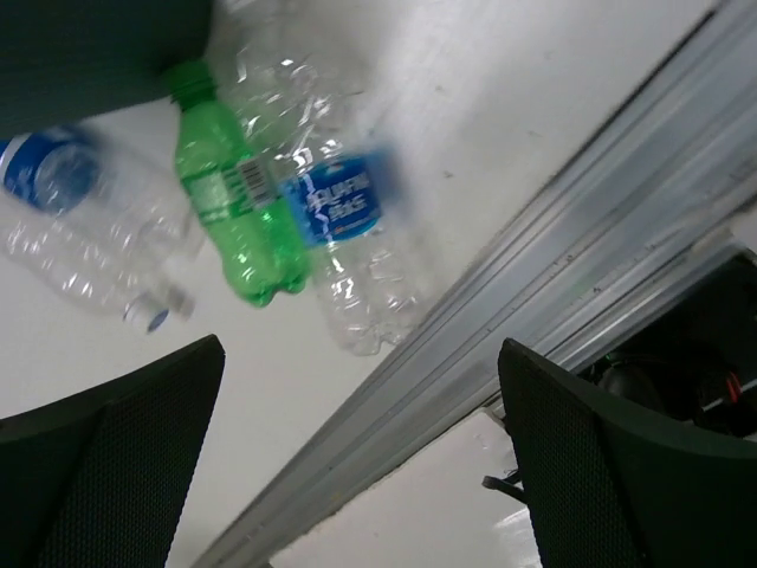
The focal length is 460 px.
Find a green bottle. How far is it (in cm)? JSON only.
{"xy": [225, 176], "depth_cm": 28.6}
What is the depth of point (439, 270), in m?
0.325
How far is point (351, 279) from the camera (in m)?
0.354
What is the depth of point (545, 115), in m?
0.258
